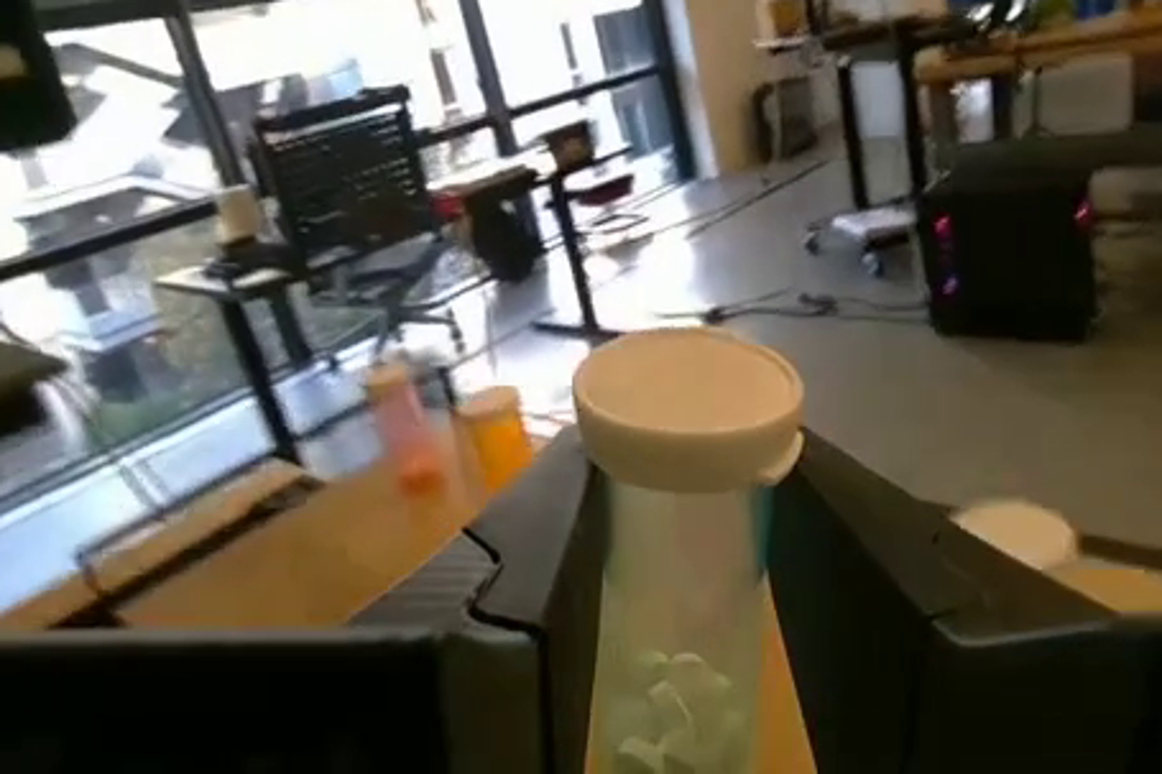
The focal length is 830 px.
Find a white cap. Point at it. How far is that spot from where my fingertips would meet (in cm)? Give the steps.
Where the fingertips would meet: at (690, 456), depth ≈ 10.9 cm
White cap: at (685, 392), depth ≈ 9.0 cm
Forward = object depth - fingertip depth = 9.0 - 10.9 = -1.9 cm
Right of the fingertips ≈ -0.2 cm
Down from the fingertips ≈ -1.0 cm
Distance = √(forward² + right² + down²) = √((-1.9)² + (-0.2)² + (-1.0)²) = 2.2 cm
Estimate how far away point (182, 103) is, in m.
3.45
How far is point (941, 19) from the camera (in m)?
3.02
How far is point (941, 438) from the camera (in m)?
2.17
